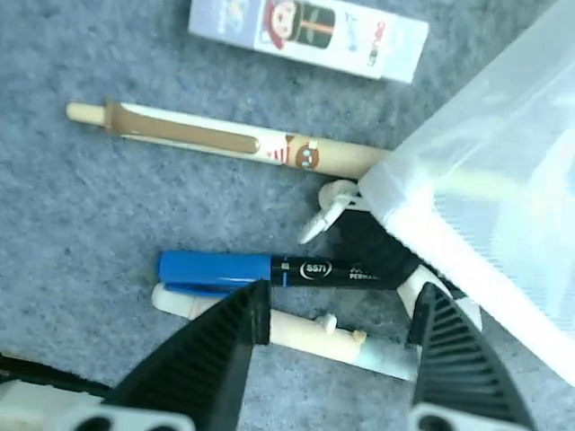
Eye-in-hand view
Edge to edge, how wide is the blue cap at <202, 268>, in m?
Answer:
0.011
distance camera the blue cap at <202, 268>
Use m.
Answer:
0.143
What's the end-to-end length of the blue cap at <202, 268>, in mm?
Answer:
39
